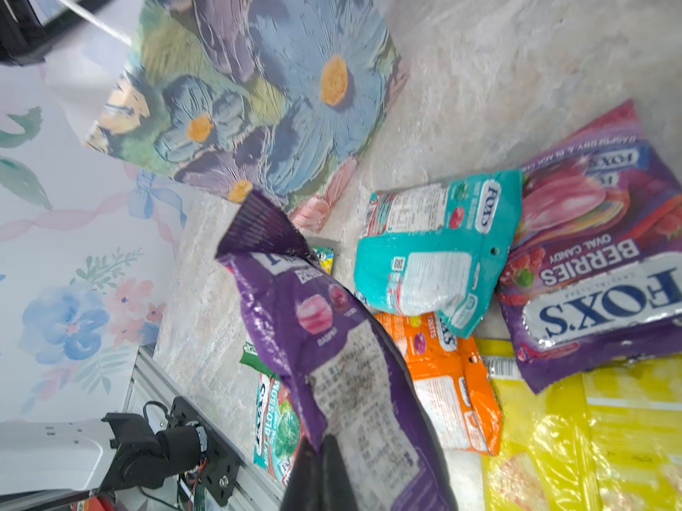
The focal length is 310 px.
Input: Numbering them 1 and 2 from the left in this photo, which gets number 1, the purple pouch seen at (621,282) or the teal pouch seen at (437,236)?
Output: the teal pouch
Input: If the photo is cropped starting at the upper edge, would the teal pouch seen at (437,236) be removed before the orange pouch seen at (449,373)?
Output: yes
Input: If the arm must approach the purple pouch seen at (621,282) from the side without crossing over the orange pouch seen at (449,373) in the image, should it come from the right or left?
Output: right
